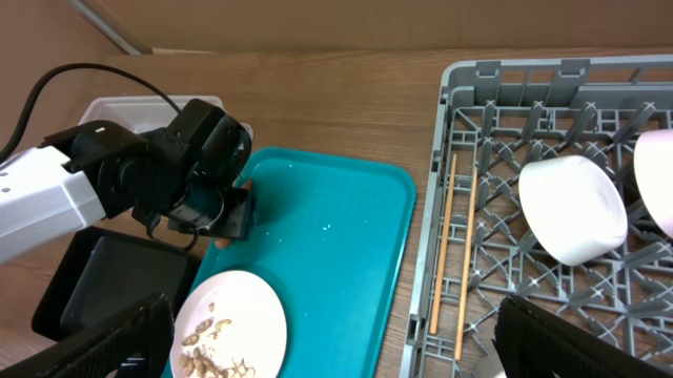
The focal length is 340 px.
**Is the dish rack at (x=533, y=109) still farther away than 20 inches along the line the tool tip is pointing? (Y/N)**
N

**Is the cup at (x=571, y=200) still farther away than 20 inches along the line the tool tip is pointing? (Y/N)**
N

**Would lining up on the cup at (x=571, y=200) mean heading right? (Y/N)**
Y

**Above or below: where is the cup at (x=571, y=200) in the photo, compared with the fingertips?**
above

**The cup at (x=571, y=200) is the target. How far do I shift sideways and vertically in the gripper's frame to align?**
right: 9.0 inches / down: 3.0 inches

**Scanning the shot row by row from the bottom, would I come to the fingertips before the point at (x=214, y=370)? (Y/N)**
N

